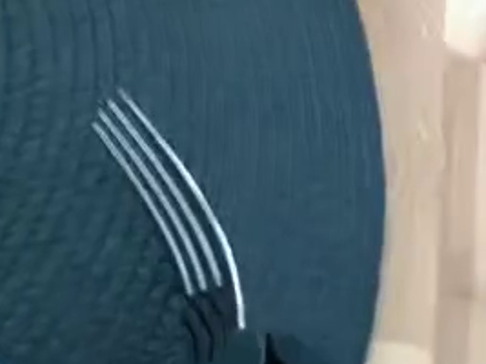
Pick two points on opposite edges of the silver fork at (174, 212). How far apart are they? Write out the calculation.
Real span ≈ 1.4 cm
Edges: (157, 222), (202, 197)
Span in pixels = √((202 − 157)² + (222 − 197)²) = 51 px
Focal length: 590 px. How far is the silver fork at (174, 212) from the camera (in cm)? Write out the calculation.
Distance from the camera = focal length × real span ÷ span in pixels = 590 × 1.4 ÷ 51 = 16.2 cm
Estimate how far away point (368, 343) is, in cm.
16.5
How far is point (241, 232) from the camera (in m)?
0.16
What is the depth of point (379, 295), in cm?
17.3
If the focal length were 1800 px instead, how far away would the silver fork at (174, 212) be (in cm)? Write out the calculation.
Distance from the camera = focal length × real span ÷ span in pixels = 1800 × 1.4 ÷ 51 = 49.4 cm
